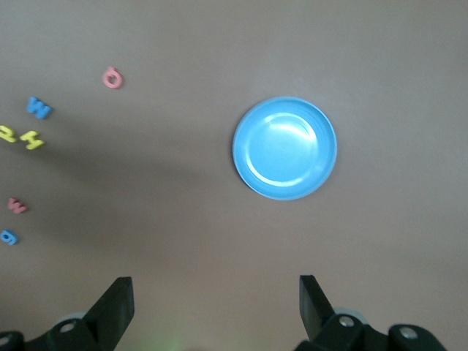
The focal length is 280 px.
1. For my lab report, what is the width of the blue plate located at x=284, y=148? (in mm) Roughly is fine. Just the number.
202
2. what is distance of the blue plate located at x=284, y=148 to the camera
(in mm) Roughly is fine. Just the number.
563
